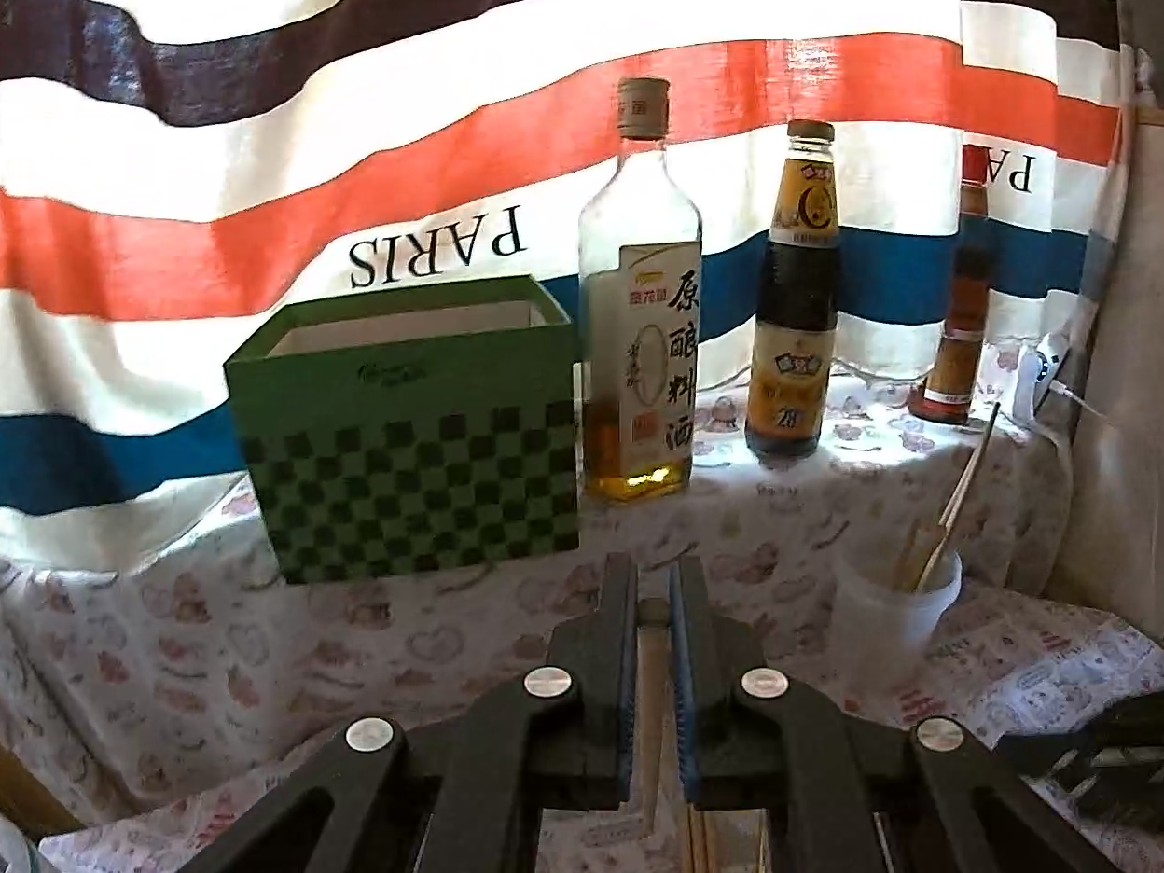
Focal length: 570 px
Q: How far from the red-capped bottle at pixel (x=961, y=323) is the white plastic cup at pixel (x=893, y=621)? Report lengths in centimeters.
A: 26.6
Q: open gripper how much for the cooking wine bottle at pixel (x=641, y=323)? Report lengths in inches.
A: 2.7
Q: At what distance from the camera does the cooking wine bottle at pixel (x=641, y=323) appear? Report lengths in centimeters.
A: 31.6
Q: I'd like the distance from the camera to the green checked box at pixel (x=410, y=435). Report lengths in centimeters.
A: 25.9
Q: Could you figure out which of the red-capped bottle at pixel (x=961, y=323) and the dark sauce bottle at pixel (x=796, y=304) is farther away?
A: red-capped bottle
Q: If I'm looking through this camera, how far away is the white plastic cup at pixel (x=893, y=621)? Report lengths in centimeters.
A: 34.6
